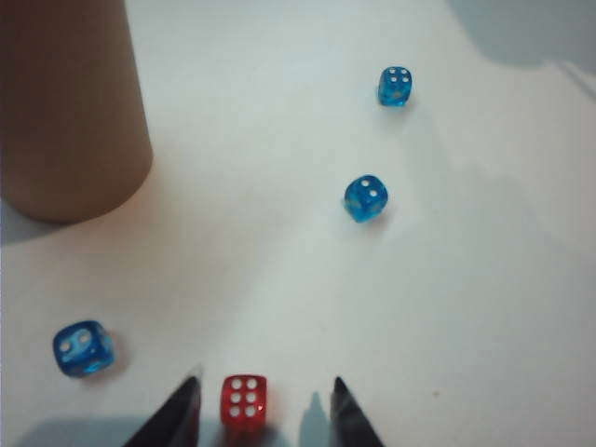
Of the two, pixel x=345, y=91 and the red die at x=244, y=401, the farther is pixel x=345, y=91.
Of the two, pixel x=252, y=142 and the nearby blue die at x=85, y=347, the farther is pixel x=252, y=142.
Of the two, pixel x=37, y=394 and pixel x=507, y=170, the farther is pixel x=507, y=170.
Of the two, pixel x=261, y=90 and pixel x=478, y=29, the farther is pixel x=478, y=29.
